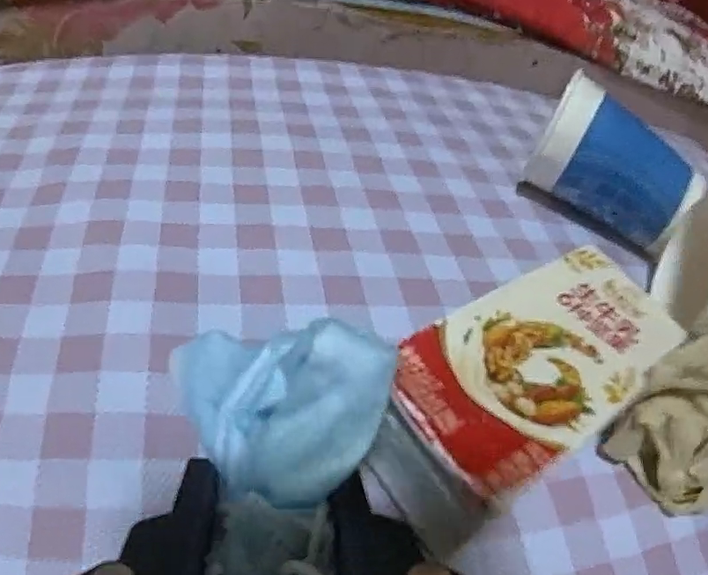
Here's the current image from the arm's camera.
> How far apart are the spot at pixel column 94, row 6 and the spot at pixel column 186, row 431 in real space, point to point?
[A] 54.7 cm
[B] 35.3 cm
B
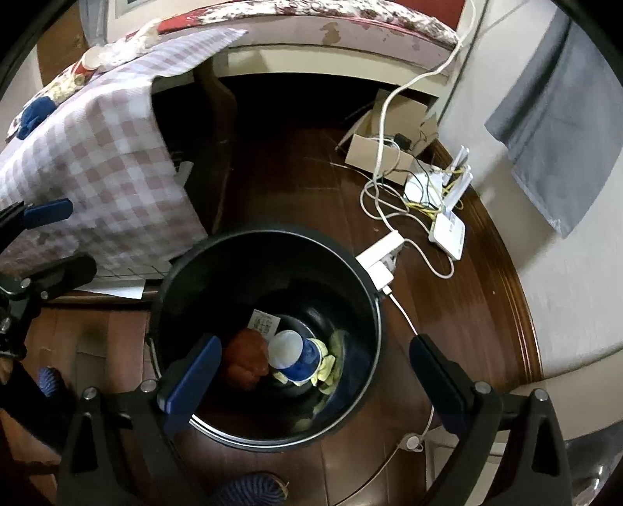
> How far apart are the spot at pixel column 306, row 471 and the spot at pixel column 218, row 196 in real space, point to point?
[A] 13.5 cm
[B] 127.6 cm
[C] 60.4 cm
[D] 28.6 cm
C
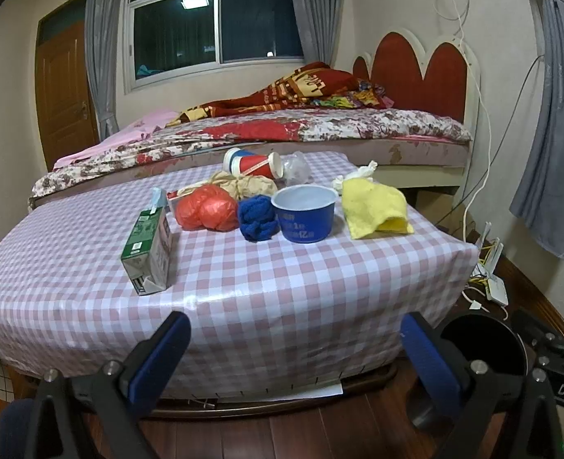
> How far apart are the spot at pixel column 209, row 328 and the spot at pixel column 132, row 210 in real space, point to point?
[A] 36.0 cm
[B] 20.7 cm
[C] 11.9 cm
A
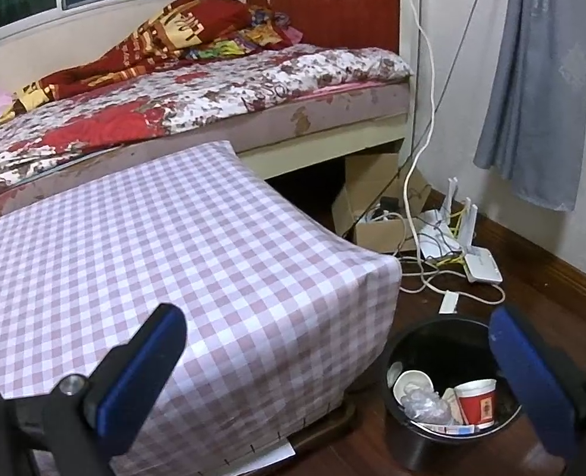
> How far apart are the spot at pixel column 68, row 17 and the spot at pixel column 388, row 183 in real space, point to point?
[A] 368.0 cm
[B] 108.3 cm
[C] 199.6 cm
C
